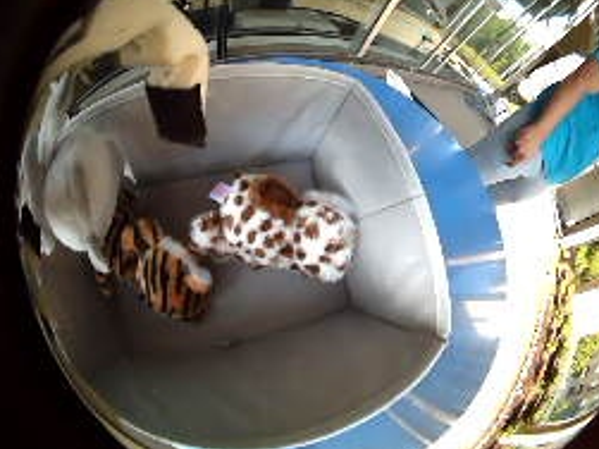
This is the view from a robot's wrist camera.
From the viewpoint of this photo, the surface at (371,53) is 1188 mm away.
From the lens, the surface at (218,297) is about 201 mm away.
From the viewpoint of this photo, the surface at (378,361) is 108 mm away.
Out of the surface at (368,194) and the surface at (402,249), the one further from the camera is the surface at (368,194).
Seen from the camera, the surface at (261,53) lies at a depth of 913 mm.
The surface at (220,299) has a depth from the camera of 201 mm.
The actual distance between the surface at (371,53) and the surface at (261,53) is close to 1135 mm.
